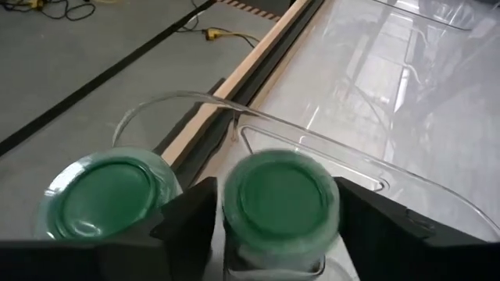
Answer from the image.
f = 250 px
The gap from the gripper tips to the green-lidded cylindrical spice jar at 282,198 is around 2.4 centimetres.
